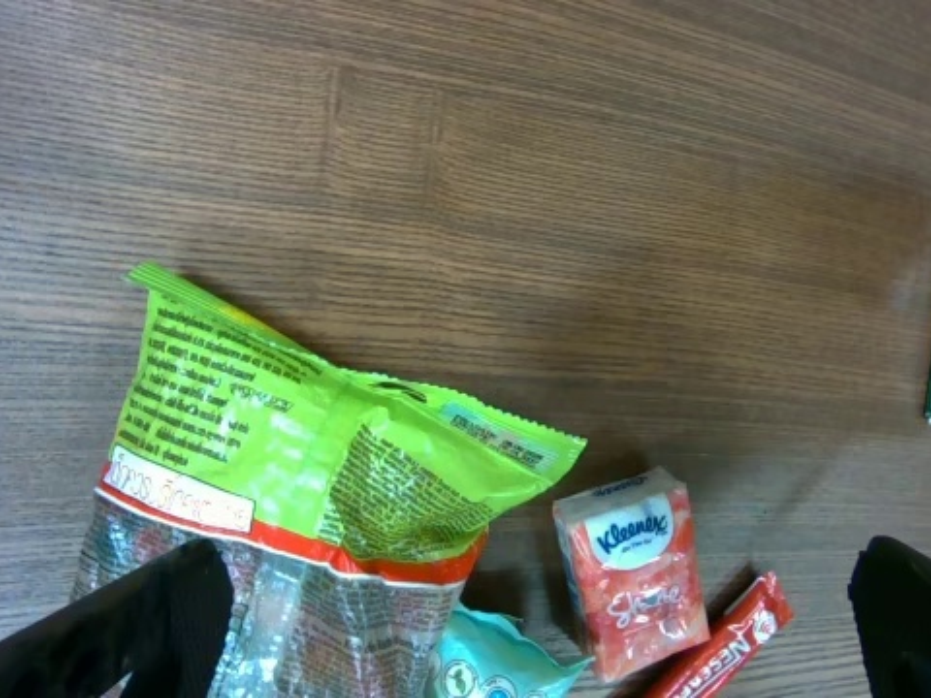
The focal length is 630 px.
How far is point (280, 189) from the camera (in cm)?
21.2
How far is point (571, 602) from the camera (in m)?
0.272
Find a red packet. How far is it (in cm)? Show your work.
Location: (623, 522)
Edge pixels: (613, 485), (660, 657)
Size in pixels = sqrt((660 - 613)^2 + (657 - 485)^2) = 178 px
Real size ≈ 7.4 cm
Distance from the camera = focal length * real size / size in pixels = 630 * 7.4 / 178 = 26.2 cm
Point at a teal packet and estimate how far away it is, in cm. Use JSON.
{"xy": [493, 666], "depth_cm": 23.2}
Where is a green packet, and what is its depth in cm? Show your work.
Location: (313, 458)
Edge pixels: (278, 551), (351, 371)
Size in pixels = sqrt((351 - 278)^2 + (551 - 371)^2) = 194 px
Real size ≈ 5.7 cm
Distance from the camera = focal length * real size / size in pixels = 630 * 5.7 / 194 = 18.5 cm
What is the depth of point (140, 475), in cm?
18.4
